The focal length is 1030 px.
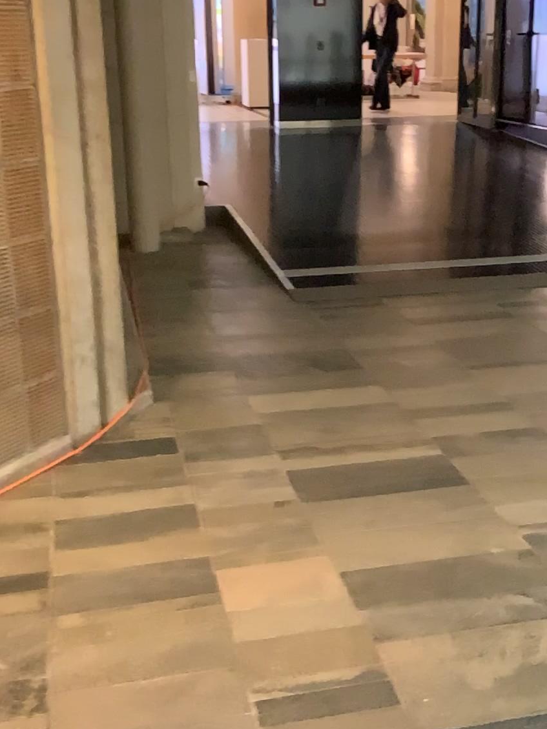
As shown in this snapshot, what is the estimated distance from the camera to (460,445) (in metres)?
3.82

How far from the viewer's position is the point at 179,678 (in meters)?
2.50

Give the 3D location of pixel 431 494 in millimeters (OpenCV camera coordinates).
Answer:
(528, 434, 3441)

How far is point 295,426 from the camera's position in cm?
405

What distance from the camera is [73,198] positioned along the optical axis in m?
3.76

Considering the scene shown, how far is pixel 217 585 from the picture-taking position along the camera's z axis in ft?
9.53

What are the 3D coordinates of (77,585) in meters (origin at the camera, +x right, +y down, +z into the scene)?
(-0.55, 0.62, 2.94)

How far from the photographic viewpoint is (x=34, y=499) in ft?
11.4

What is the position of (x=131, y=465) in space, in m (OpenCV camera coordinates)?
(-0.51, 0.36, 3.72)

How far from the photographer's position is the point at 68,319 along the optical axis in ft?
12.6

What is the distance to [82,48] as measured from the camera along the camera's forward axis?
369cm

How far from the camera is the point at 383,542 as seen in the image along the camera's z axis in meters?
3.13
